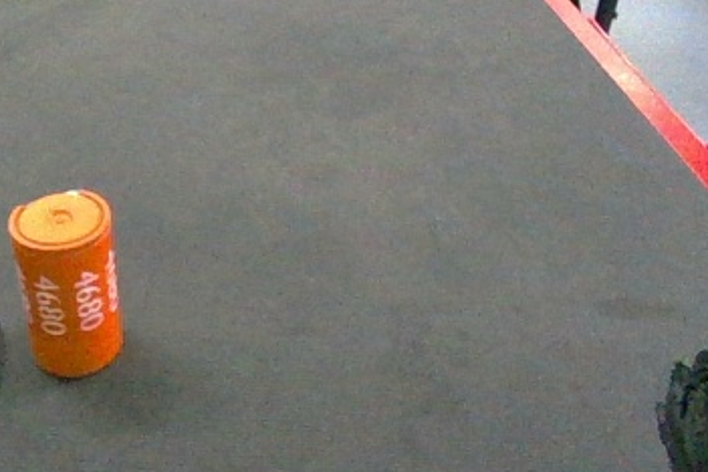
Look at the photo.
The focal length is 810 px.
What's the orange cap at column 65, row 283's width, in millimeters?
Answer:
42 millimeters.
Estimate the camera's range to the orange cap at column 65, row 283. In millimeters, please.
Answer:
350 millimeters.
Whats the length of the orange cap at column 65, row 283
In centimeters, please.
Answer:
8.8 centimeters.
